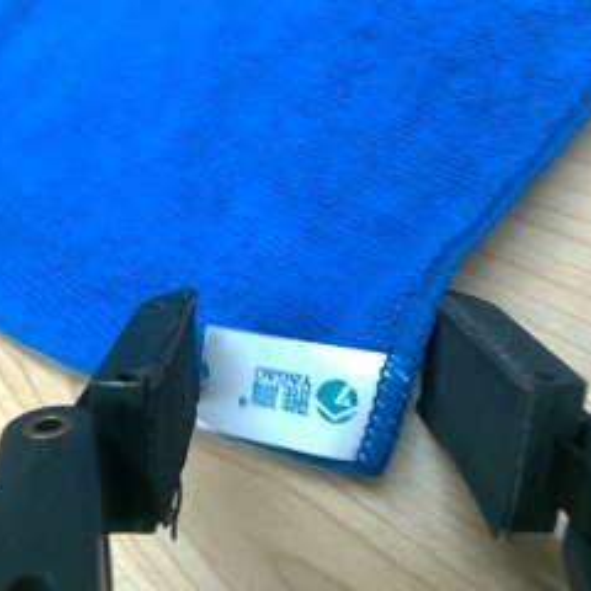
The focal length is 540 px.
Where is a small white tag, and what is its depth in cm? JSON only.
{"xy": [289, 392], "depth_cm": 10.2}
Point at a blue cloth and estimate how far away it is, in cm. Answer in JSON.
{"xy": [97, 153], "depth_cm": 17.1}
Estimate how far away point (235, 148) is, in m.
0.154
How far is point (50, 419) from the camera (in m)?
0.069
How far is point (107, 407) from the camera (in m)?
0.070
